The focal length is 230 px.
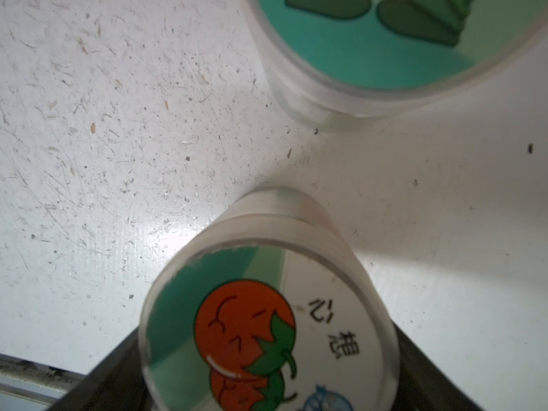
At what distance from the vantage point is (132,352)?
0.235 feet

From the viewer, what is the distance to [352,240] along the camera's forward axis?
0.512 feet

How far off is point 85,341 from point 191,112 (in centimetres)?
19.5

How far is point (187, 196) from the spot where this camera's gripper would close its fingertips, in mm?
97

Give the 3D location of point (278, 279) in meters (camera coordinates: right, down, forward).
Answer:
(0.001, 0.020, 0.067)

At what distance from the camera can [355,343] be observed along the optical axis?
7.0 cm

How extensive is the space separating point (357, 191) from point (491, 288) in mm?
105

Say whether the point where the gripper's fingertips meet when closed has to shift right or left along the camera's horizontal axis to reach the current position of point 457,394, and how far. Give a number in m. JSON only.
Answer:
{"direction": "right", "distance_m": 0.052}

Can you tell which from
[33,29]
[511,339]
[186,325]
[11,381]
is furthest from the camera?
[11,381]

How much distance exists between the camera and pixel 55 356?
0.186 m

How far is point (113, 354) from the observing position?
0.227ft

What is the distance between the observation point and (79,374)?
0.193m

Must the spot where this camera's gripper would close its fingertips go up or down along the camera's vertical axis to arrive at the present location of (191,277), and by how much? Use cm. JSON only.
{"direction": "up", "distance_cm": 2.9}

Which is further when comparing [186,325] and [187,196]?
[187,196]

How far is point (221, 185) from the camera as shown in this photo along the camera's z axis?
0.152m

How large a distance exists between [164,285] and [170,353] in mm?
21

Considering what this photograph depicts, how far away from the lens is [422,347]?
0.554 feet

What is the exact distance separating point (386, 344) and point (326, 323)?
0.060 ft

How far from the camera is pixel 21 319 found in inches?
7.10

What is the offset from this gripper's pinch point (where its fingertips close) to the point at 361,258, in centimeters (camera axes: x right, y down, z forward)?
(6.3, -1.6, 6.2)

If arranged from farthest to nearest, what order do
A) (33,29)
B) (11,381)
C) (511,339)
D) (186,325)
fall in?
(11,381)
(511,339)
(33,29)
(186,325)

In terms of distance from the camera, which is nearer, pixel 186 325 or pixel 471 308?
pixel 186 325

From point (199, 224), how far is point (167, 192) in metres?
0.030

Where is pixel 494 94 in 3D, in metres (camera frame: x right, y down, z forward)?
(0.125, -0.059, 0.137)

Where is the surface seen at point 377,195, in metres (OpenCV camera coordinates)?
(0.065, -0.006, 0.150)
